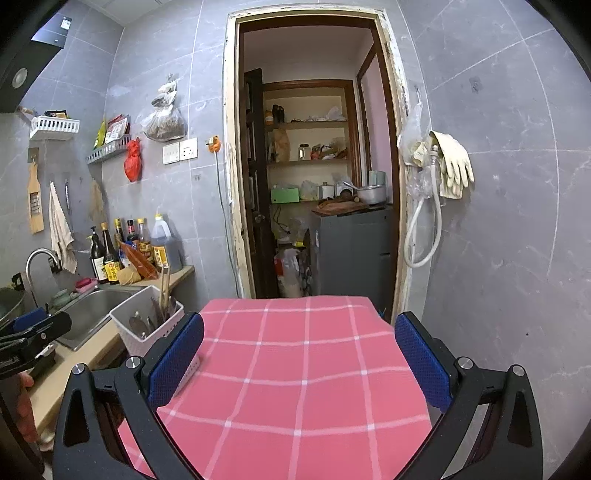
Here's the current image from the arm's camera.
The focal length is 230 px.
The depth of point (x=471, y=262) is 59.6 cm.
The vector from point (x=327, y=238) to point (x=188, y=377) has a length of 104.5 cm.
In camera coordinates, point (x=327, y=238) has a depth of 127.1 cm.
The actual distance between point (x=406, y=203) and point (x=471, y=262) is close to 37.5 cm.
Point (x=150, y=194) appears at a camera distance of 85.3 cm.
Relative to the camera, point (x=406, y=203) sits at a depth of 85.8 cm.
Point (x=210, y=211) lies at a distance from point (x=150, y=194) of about 32.4 cm.
